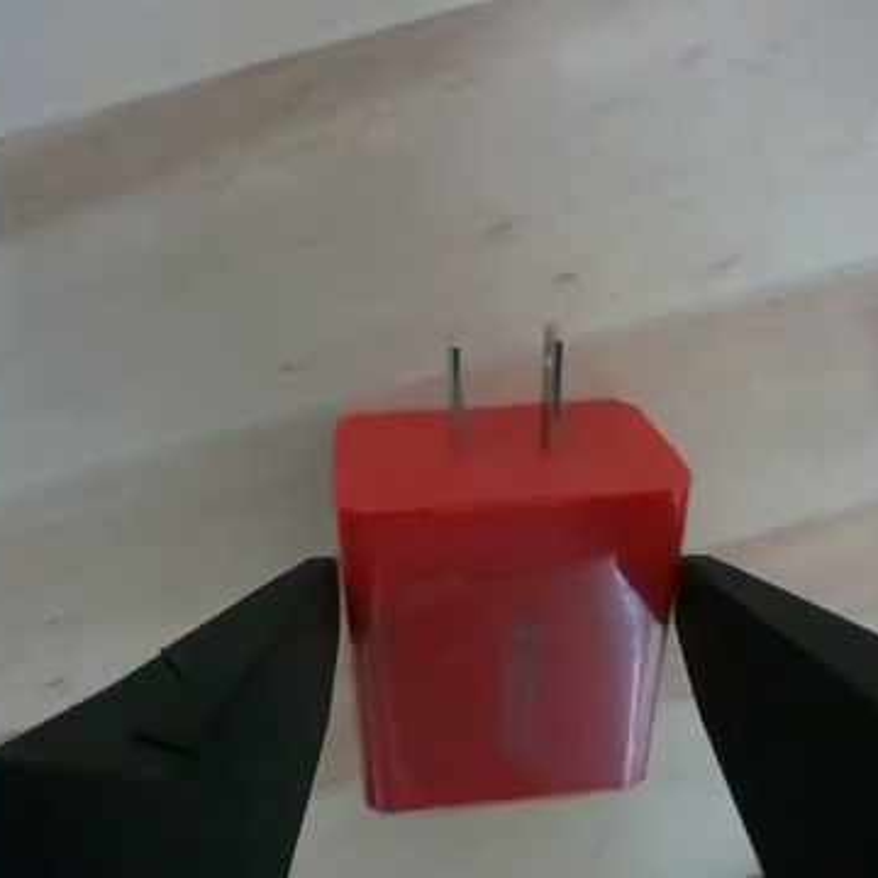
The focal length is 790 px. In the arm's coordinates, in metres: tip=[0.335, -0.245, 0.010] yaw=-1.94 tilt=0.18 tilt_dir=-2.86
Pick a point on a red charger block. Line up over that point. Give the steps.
Red charger block: pixel (506, 610)
Spot straight below the gripper: (514, 585)
Gap right in the picture: about -0.003 m
Gap up in the picture: about 0.002 m
Picture right, in the arm's axes = (cos(yaw), sin(yaw)) = (cos(-1.94), sin(-1.94)) = (-0.361, -0.933)
Picture up, in the arm's axes = (-sin(yaw), cos(yaw)) = (0.933, -0.361)
Move = gap right * picture right + gap up * picture up = -0.003 * (-0.361, -0.933) + 0.002 * (0.933, -0.361) = (0.003, 0.002) m
New position = tip + move = (0.335, -0.245) + (0.003, 0.002) = (0.338, -0.243) m
Length of the move = sqrt(0.003^2 + 0.002^2) = 0.004 m
Already lined up (within 0.02 m)? 0.004 < 0.02, so yes
